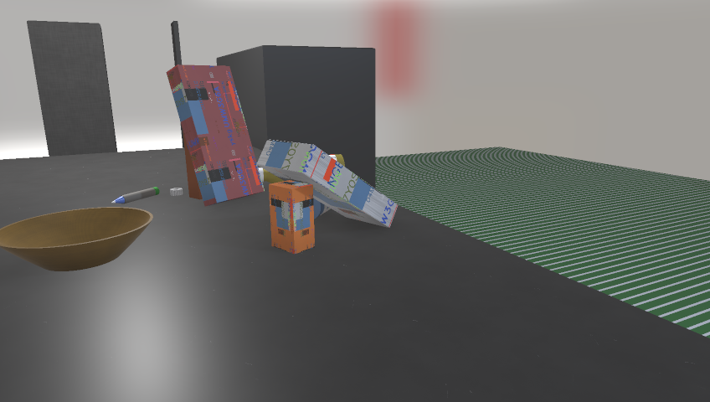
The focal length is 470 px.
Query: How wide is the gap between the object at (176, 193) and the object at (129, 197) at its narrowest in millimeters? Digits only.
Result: 21
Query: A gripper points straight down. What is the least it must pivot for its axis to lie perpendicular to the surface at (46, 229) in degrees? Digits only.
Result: 46
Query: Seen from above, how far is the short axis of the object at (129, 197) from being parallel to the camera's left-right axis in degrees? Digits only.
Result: 24
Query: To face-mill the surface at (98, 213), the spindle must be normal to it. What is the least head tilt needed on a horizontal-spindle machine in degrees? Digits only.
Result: 40
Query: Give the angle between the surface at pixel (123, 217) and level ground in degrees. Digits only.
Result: 47
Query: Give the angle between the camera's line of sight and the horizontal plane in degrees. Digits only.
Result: 14
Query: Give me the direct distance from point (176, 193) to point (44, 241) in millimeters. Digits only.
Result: 339
